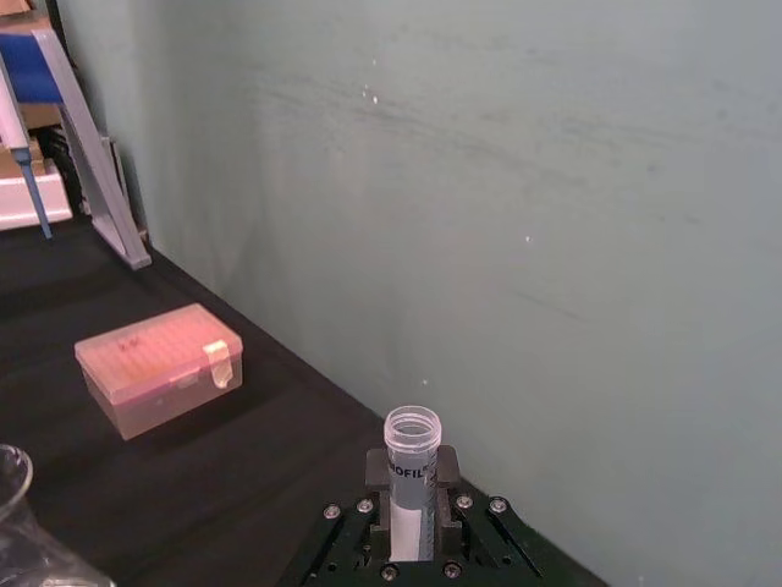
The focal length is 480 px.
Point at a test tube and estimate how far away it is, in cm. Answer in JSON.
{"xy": [417, 453], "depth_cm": 14.4}
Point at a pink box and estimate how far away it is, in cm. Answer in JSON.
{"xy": [150, 369], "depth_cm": 39.0}
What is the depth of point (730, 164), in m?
0.486
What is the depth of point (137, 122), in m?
1.371
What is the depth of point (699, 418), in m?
0.589
